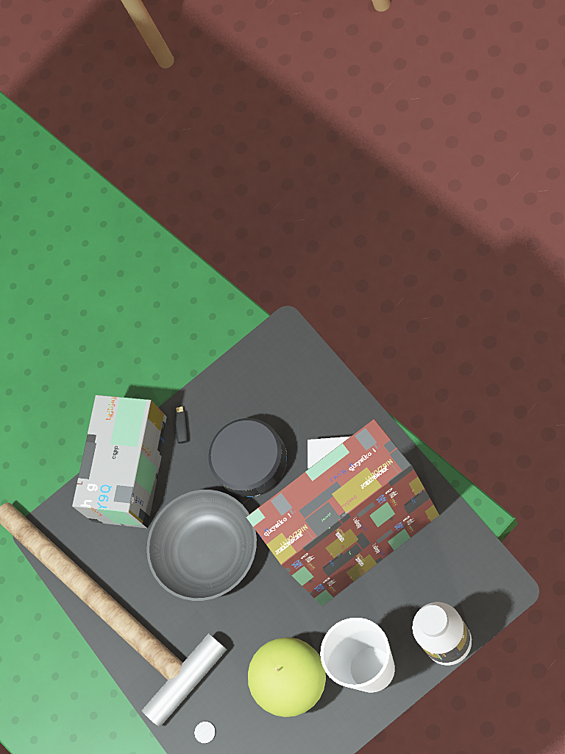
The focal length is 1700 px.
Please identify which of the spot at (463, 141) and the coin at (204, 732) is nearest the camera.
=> the coin at (204, 732)
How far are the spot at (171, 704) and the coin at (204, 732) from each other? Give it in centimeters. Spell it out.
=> five centimetres
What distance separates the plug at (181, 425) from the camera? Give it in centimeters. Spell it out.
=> one hundred ninety-six centimetres
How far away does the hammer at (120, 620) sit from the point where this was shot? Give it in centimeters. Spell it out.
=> one hundred eighty-seven centimetres
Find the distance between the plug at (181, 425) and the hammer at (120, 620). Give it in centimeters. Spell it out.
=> twenty-four centimetres
